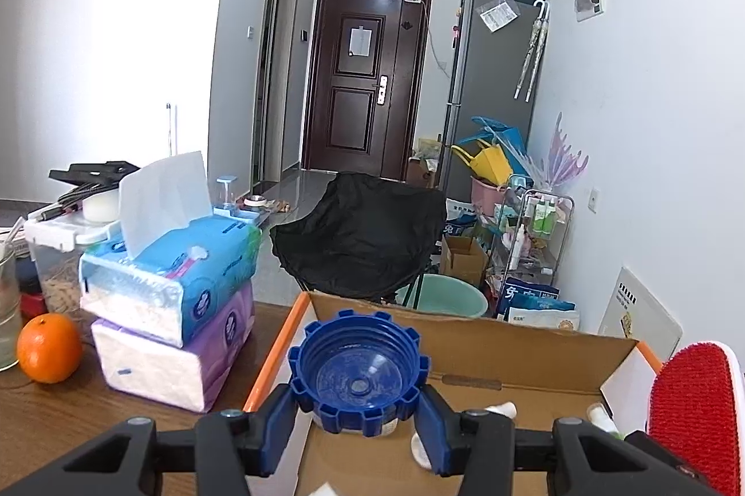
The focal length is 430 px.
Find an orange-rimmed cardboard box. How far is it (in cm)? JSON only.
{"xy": [554, 373], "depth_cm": 37.7}
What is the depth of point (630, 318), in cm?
115.0
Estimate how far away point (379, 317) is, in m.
0.17
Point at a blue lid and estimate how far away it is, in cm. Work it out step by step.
Position in the image: (359, 371)
Endpoints: (291, 368), (426, 377)
Size in pixels = sqrt((426 - 291)^2 + (377 - 368)^2) = 135 px
Real size: about 4.7 cm
Distance = focal length * real size / size in pixels = 430 * 4.7 / 135 = 15.0 cm
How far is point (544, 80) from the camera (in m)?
2.31
